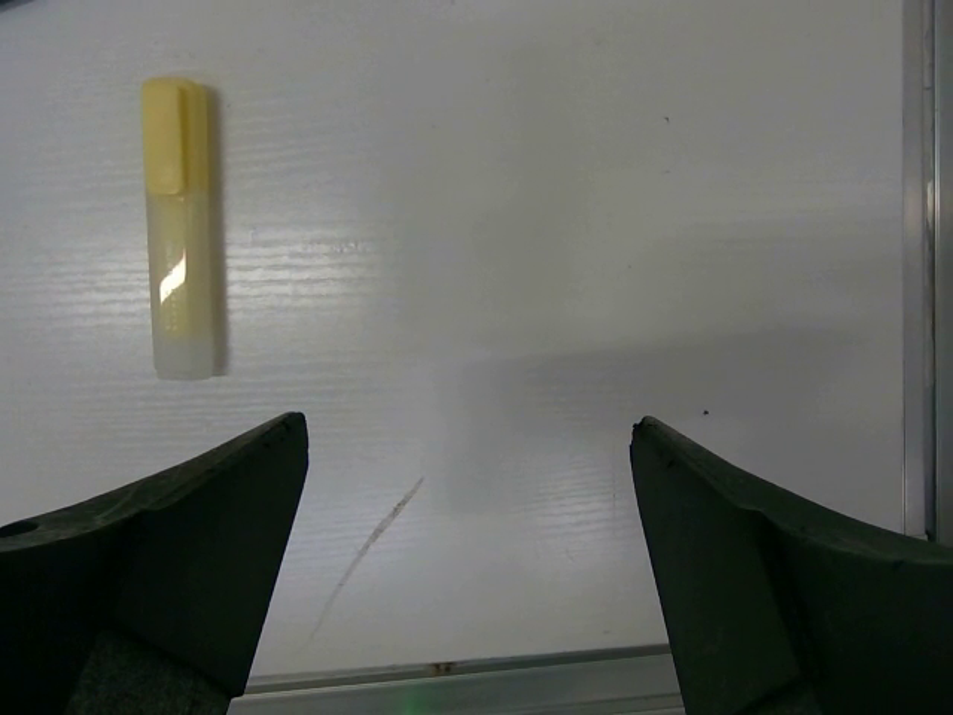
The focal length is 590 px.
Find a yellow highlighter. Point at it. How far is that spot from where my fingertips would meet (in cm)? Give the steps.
Where the fingertips would meet: at (466, 428), depth ~ 14.9 cm
Yellow highlighter: at (173, 100), depth ~ 21.9 cm
Ahead = object depth - fingertip depth = 21.9 - 14.9 = 7.0 cm
Right of the fingertips ~ -11.4 cm
Down from the fingertips ~ -11.5 cm
Distance = sqrt(ahead**2 + right**2 + down**2) = sqrt(7.0**2 + (-11.4)**2 + (-11.5)**2) = 17.6 cm
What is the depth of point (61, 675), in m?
0.068
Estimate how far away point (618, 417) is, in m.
0.250
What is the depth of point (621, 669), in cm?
26.8
